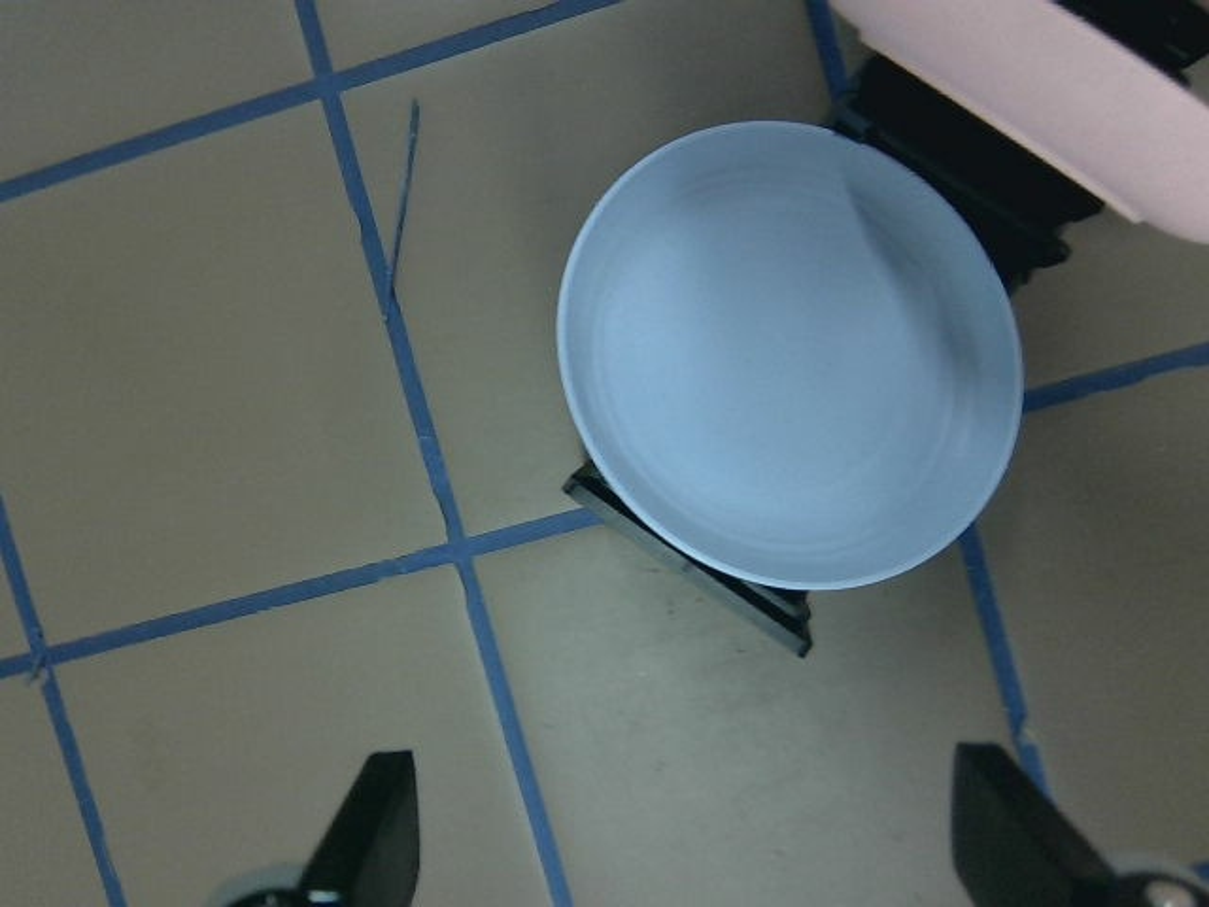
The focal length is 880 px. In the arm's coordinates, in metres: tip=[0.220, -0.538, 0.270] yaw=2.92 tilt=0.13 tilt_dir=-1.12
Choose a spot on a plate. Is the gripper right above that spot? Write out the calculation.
Plate: pixel (790, 369)
Spot straight below the gripper: (684, 590)
Gap right in the picture ≈ 0.051 m
Gap up in the picture ≈ 0.093 m
Picture right, in the arm's axes = (cos(yaw), sin(yaw)) = (cos(2.92), sin(2.92)) = (-0.976, 0.220)
Picture up, in the arm's axes = (-sin(yaw), cos(yaw)) = (-0.220, -0.976)
Move = gap right × picture right + gap up × picture up = 0.051 × (-0.976, 0.220) + 0.093 × (-0.220, -0.976) = (-0.070, -0.080) m
Goal = tip + move = (0.220, -0.538) + (-0.070, -0.080) = (0.150, -0.618) m
Distance to move = √((-0.070)² + (-0.080)²) = 0.106 m
Lined up (within 0.02 m)? 0.106 ≥ 0.02, so no
